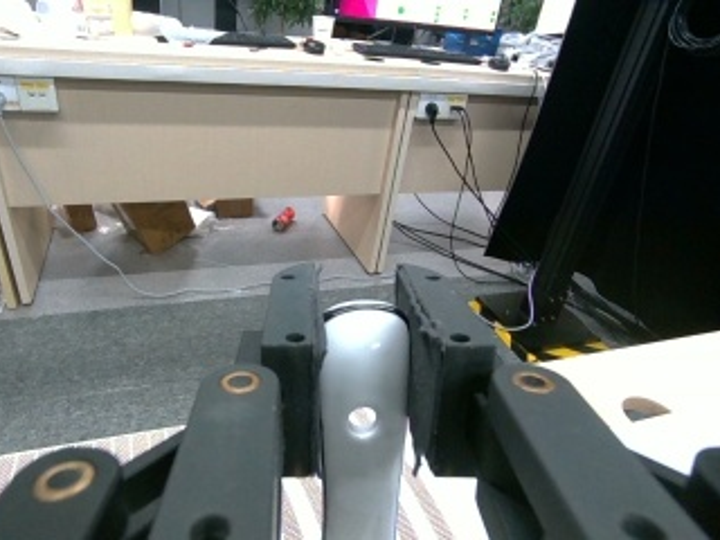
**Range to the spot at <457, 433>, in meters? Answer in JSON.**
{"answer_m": 0.08}

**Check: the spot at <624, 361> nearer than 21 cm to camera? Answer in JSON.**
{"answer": false}

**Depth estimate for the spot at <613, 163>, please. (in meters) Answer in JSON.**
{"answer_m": 1.42}

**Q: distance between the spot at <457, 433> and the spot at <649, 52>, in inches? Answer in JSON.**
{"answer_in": 59}

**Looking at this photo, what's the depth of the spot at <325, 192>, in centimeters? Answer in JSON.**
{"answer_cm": 165}

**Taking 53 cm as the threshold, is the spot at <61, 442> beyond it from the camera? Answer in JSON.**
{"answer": true}

